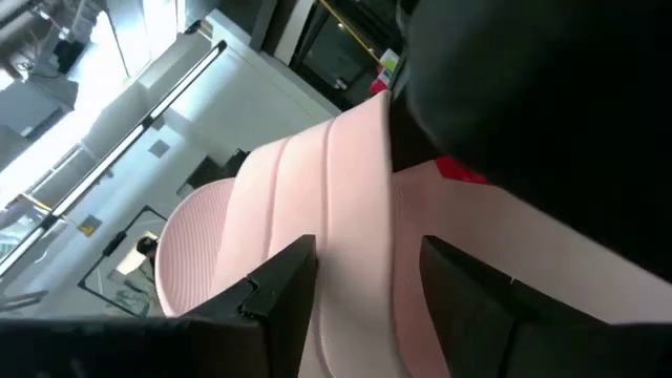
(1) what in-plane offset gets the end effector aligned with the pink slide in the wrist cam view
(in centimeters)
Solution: 1.8 cm to the left; 1.7 cm up
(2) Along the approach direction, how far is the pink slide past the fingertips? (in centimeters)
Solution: Approximately 1.6 cm
